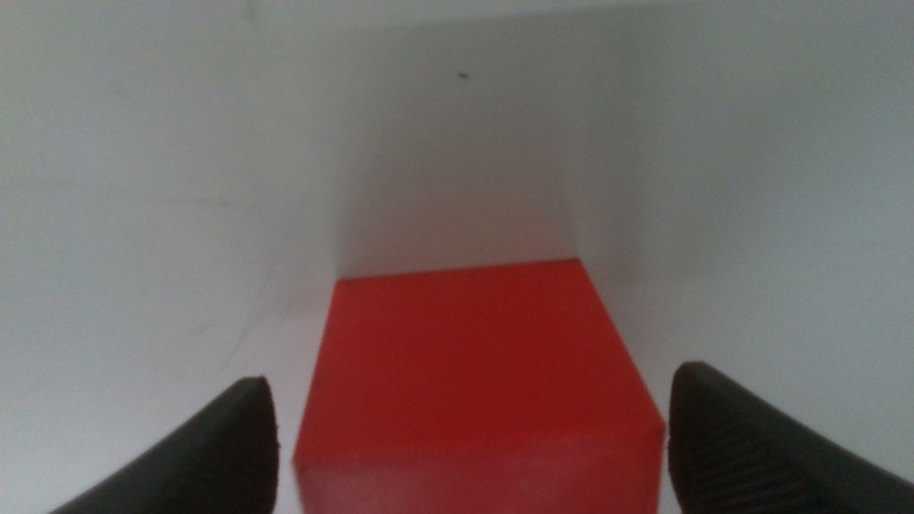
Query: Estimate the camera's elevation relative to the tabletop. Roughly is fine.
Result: 12cm
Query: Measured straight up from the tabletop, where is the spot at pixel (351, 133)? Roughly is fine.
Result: 0cm
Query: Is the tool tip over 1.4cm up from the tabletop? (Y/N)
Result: Y
